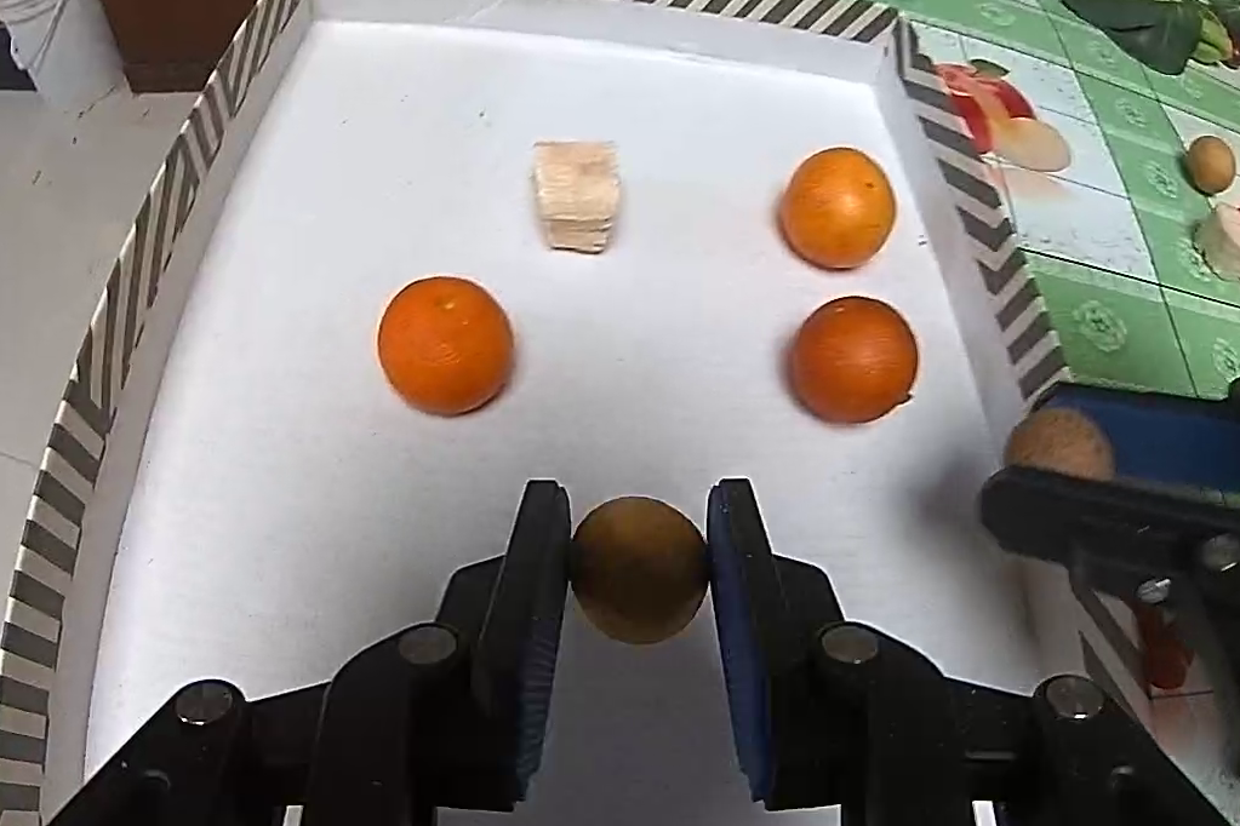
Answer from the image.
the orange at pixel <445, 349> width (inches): 1
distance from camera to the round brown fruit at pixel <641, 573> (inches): 4
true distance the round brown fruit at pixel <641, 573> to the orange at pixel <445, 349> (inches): 3
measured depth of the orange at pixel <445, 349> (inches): 6
